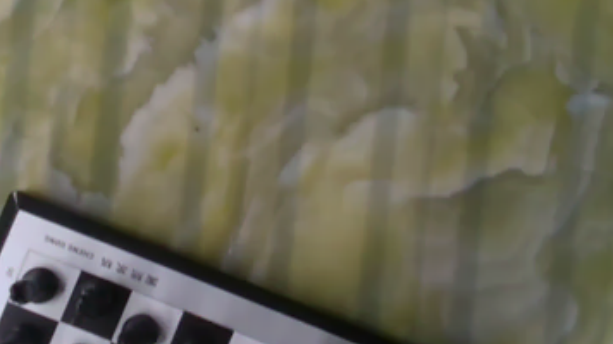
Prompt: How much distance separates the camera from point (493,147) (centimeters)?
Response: Depth: 32.0 cm.

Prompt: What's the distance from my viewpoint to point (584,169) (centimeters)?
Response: It's 32.0 cm away.

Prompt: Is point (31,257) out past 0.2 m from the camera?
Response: yes

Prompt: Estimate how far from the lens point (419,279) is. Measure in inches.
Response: It's roughly 12.5 in from the lens.

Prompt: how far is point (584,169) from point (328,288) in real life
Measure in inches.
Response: 4.5 in

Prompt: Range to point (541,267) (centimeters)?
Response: Close to 31.9 cm.

